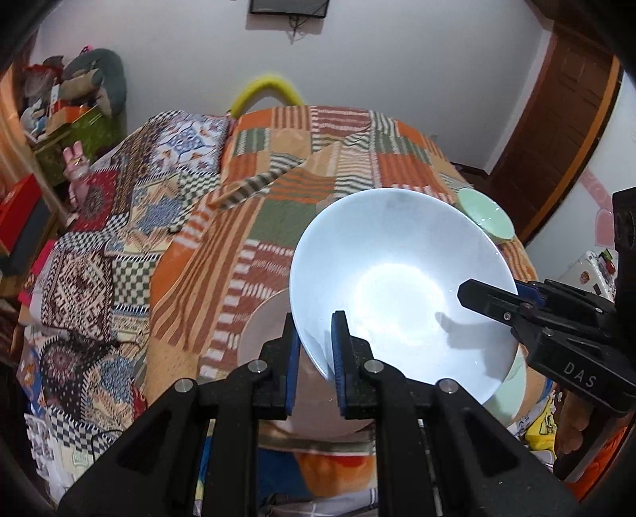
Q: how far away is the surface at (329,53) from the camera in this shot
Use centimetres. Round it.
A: Its depth is about 104 centimetres.
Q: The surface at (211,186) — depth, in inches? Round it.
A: Close to 20 inches.
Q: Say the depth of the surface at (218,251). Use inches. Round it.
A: It's 13 inches away.
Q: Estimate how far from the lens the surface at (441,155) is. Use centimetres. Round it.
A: 73 centimetres, roughly.
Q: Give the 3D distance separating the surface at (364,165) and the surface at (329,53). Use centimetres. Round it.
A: They're about 107 centimetres apart.
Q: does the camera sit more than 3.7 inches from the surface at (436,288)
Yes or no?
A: yes
